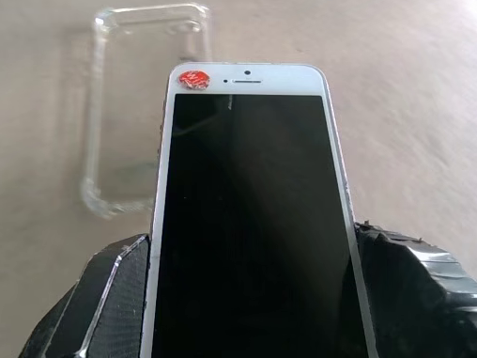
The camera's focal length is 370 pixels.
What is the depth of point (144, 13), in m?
0.205
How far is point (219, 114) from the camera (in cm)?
11.9
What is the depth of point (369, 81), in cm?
18.0
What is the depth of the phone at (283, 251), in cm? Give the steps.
Real size ≈ 5.3 cm
Edges: (150, 251), (358, 251)
Size in the image = 358 - 150 = 208 px
Depth = focal length * real size / size in the image = 370 * 5.3 / 208 = 9.4 cm
